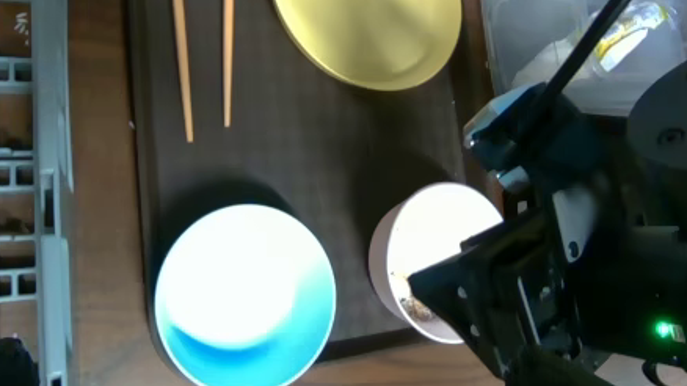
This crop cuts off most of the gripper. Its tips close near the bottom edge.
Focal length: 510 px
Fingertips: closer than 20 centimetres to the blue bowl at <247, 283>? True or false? False
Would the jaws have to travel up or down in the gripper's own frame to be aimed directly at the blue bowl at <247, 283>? Down
